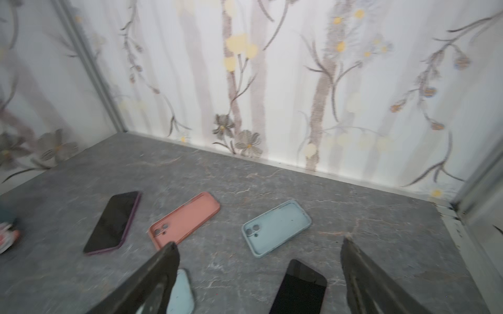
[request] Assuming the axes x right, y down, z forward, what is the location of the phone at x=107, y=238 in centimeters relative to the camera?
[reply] (-32.2, 17.6, 37.9)
